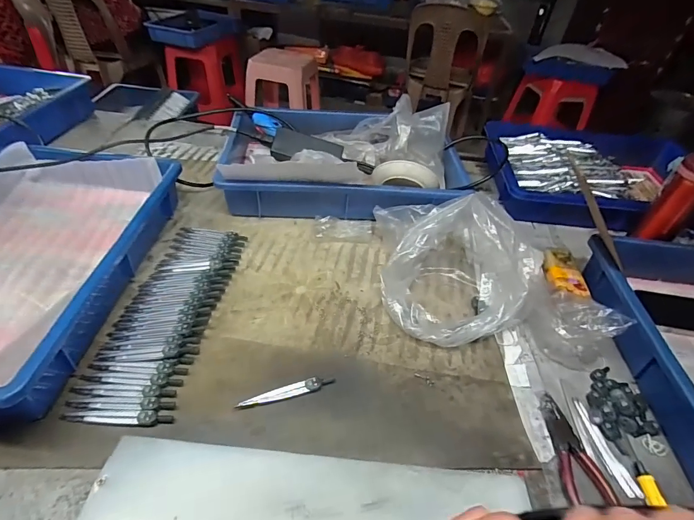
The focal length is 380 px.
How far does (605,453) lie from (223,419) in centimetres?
41.2

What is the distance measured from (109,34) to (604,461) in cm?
211.5

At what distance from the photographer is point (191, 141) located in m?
0.81

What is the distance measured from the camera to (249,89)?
5.782 feet

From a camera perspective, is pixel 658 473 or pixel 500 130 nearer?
pixel 658 473

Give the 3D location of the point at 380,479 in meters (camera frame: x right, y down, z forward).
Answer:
(0.032, 0.208, 0.364)

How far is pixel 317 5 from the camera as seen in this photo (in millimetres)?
2035

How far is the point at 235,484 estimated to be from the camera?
14.15 inches

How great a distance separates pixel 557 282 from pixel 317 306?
0.36 metres

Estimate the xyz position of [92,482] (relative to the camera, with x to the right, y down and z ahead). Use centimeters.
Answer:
(-23.3, 20.5, 35.3)

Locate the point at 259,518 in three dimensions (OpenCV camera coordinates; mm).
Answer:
(-78, 229, 340)

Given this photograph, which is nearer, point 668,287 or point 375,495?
point 375,495

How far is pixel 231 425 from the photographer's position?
40.4 centimetres

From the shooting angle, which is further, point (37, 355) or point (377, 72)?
point (377, 72)

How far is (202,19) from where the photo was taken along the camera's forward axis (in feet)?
6.14

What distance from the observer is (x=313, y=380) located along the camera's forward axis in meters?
0.44

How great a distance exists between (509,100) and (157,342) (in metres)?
2.16

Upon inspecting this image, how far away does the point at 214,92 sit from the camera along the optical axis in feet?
6.16

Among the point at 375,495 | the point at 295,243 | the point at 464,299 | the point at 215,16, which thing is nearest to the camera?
the point at 375,495

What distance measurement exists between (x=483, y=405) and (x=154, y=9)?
7.148 ft

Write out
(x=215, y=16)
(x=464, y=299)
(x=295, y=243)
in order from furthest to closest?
(x=215, y=16)
(x=295, y=243)
(x=464, y=299)

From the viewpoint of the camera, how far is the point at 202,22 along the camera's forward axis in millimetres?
1886

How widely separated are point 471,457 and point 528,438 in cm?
7.2
